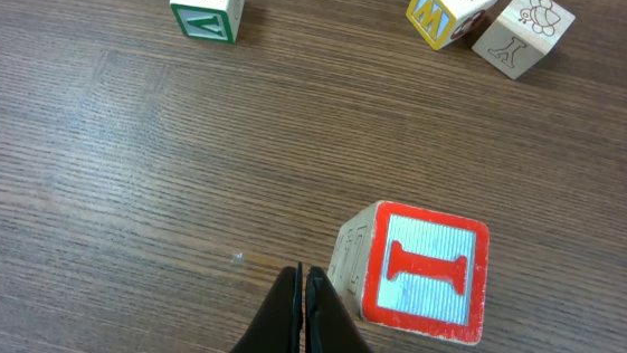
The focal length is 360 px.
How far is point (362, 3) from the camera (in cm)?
21.9
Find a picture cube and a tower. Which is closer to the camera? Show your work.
Picture cube: at (524, 30), depth ≈ 18.1 cm
Tower: at (423, 273), depth ≈ 8.9 cm
Depths: 8.9 < 18.1
Closer to the camera: tower
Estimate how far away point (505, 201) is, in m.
0.187
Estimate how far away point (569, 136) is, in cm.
19.8
